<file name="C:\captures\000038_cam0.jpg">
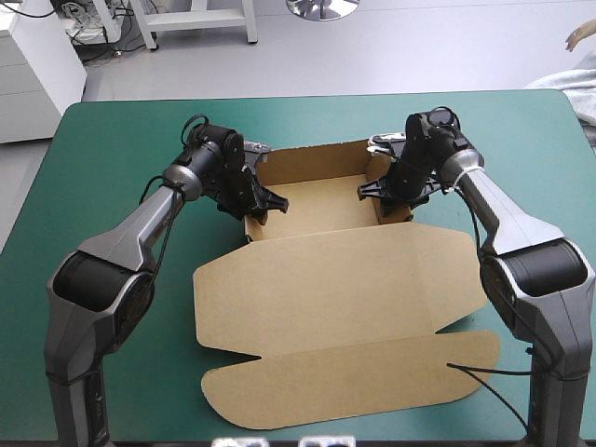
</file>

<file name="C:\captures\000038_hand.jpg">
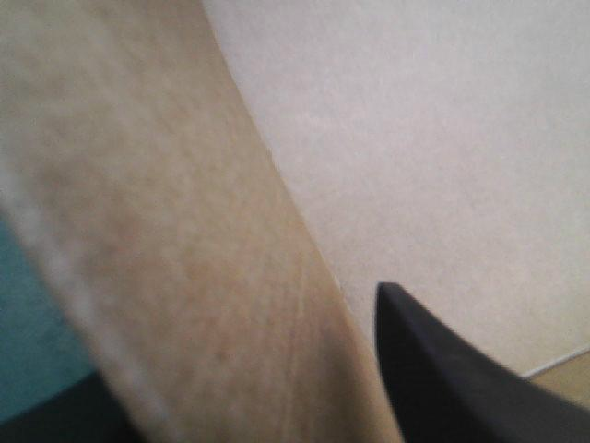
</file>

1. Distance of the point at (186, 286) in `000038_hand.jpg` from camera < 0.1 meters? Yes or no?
Yes
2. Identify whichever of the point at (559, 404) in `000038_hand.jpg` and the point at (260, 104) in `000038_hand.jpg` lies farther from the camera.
point at (260, 104) in `000038_hand.jpg`
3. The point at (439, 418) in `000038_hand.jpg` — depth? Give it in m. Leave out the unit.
0.077
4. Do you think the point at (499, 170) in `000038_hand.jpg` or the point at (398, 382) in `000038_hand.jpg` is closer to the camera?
point at (398, 382) in `000038_hand.jpg`
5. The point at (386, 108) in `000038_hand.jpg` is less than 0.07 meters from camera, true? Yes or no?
No
